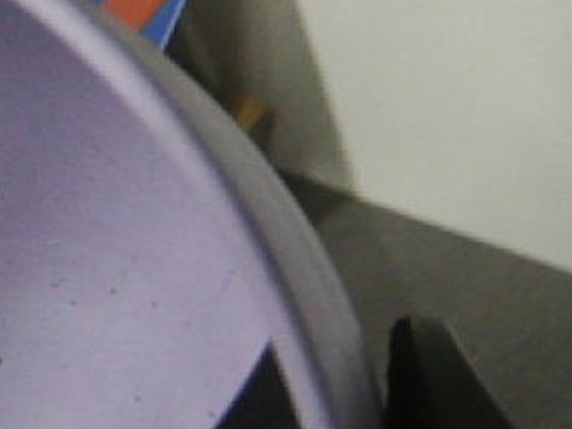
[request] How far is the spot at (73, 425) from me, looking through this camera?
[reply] 6.5 inches
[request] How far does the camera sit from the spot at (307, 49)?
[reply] 37.6 inches
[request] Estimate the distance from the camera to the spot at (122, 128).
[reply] 5.6 inches
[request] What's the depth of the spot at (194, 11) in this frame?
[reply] 42.3 inches
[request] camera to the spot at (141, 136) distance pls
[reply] 5.5 inches
